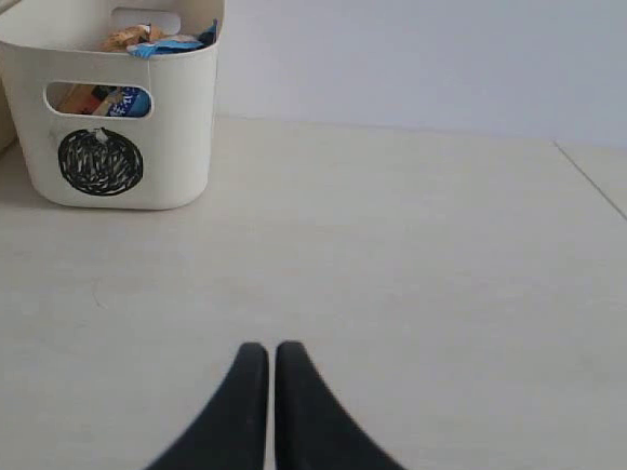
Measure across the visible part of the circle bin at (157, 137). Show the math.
True size ~ 15.7 cm
Edges: (10, 104), (213, 104)
Size in the image = 213 - 10 = 203 px
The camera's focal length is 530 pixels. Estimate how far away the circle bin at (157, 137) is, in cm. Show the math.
Depth = focal length * true size / size in the image = 530 * 15.7 / 203 = 41.0 cm
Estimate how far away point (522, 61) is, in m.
0.608
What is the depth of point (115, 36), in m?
0.466
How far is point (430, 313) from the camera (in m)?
0.397
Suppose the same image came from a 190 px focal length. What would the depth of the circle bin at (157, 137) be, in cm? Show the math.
Depth = focal length * true size / size in the image = 190 * 15.7 / 203 = 14.7 cm
